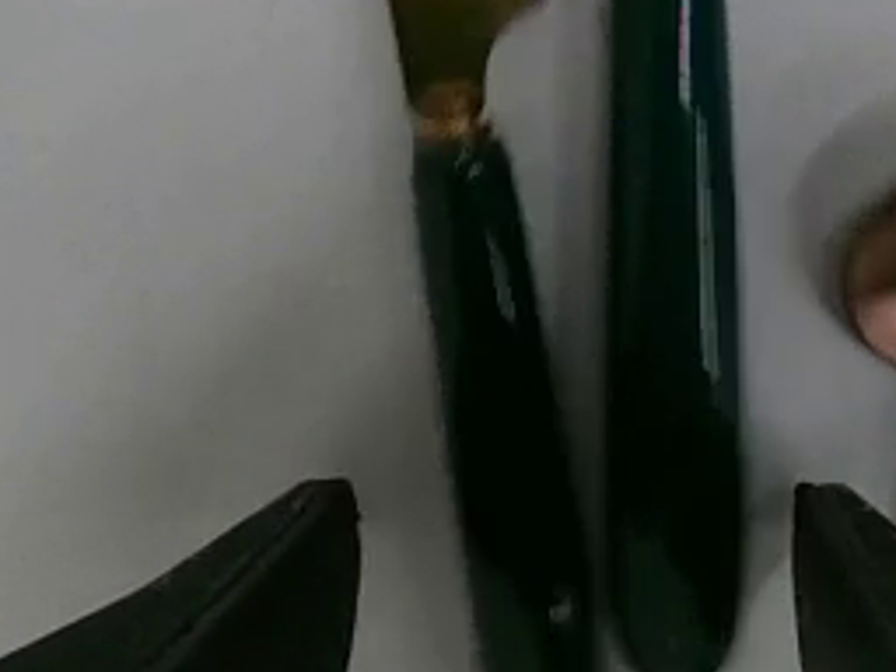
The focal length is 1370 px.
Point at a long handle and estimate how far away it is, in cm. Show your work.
Pixel: (526, 589)
Endpoints: (455, 479), (570, 462)
Apparent size = sqrt((570 - 455)**2 + (479 - 462)**2) = 116 px
Real size ~ 1.2 cm
Depth = focal length * real size / apparent size = 1370 * 1.2 / 116 = 14.2 cm
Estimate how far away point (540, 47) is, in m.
0.13
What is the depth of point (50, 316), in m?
0.14
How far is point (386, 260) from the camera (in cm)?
14.0
